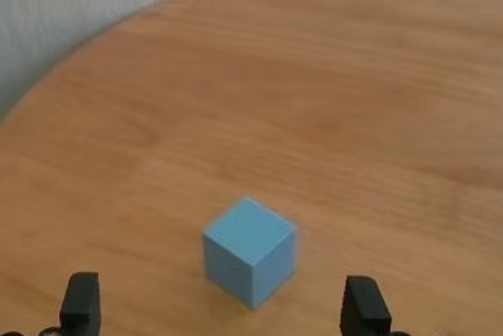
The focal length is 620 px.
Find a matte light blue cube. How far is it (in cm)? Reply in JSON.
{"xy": [250, 241], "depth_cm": 26.3}
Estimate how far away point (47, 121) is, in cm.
39.6
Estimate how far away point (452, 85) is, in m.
0.39
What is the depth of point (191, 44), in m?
0.46
